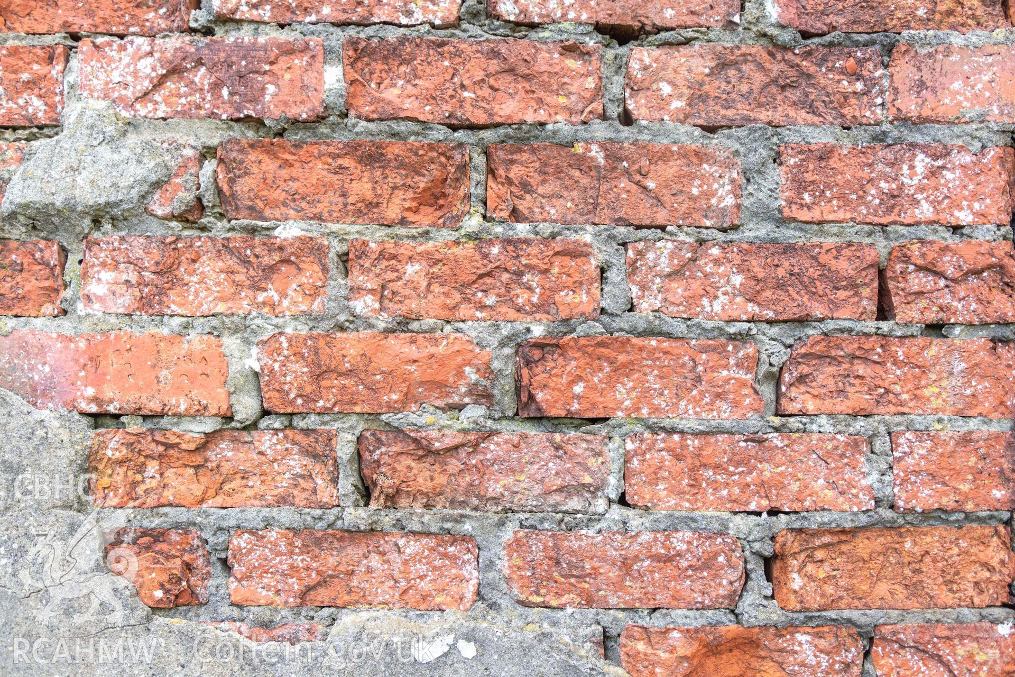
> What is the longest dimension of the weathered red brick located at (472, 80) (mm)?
It's about 222 mm long.
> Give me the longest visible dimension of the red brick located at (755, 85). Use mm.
Best guess, 225 mm.
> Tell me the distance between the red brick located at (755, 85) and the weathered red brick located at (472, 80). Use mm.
About 249 mm apart.
